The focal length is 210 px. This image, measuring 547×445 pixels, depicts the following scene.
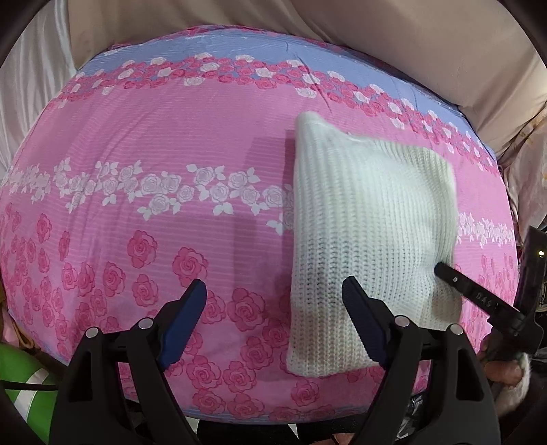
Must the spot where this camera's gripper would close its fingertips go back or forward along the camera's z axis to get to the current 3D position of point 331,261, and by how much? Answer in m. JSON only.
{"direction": "forward", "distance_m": 0.031}

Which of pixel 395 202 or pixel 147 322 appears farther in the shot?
pixel 395 202

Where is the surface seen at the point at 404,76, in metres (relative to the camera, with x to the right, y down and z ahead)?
(0.413, -0.457, 0.443)

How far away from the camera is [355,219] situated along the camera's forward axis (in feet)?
0.557

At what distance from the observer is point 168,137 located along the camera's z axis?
0.242 meters

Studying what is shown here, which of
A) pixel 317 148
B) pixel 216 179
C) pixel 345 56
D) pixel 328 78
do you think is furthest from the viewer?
pixel 345 56

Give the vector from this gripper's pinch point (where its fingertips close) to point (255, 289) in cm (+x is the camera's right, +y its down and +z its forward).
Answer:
(-1.7, 3.0, 6.9)

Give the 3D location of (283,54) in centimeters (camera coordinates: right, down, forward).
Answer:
(2.3, -37.0, 35.7)

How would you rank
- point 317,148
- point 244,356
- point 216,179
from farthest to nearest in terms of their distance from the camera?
point 216,179, point 317,148, point 244,356

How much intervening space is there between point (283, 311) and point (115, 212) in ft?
0.719

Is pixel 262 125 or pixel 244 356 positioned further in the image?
pixel 262 125

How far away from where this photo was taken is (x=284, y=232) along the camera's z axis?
0.735 ft

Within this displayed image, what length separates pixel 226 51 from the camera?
0.338 m

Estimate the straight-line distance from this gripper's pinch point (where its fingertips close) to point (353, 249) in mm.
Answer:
75

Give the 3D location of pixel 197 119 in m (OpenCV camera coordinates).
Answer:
(-0.106, -0.146, 0.259)

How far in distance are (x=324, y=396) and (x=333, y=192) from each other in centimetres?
21.0

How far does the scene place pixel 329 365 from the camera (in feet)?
0.480

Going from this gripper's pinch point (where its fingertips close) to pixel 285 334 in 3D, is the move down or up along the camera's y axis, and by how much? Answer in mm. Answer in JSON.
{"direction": "down", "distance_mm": 75}

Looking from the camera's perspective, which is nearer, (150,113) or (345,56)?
(150,113)

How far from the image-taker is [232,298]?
19.3cm

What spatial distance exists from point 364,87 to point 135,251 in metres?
0.506

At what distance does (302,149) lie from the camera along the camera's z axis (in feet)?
0.683

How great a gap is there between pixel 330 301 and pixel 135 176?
253mm

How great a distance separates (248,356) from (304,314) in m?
0.074

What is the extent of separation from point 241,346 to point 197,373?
0.055m

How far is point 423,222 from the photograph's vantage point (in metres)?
0.190

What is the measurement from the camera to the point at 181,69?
0.299 meters
